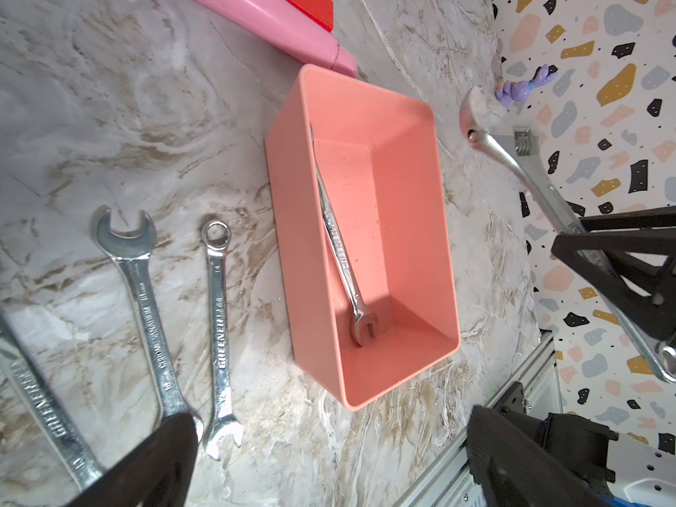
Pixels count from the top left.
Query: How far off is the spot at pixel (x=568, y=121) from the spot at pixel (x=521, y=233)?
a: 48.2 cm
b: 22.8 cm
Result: b
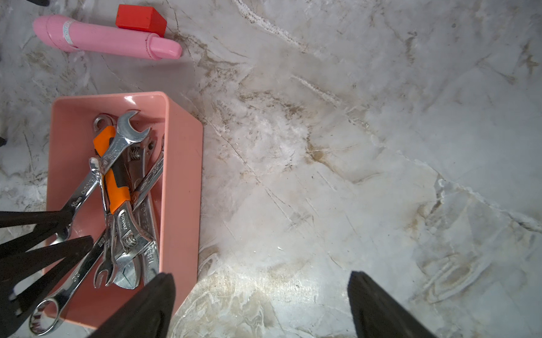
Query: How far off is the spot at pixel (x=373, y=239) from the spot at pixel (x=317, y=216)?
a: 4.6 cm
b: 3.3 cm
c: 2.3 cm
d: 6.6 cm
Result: d
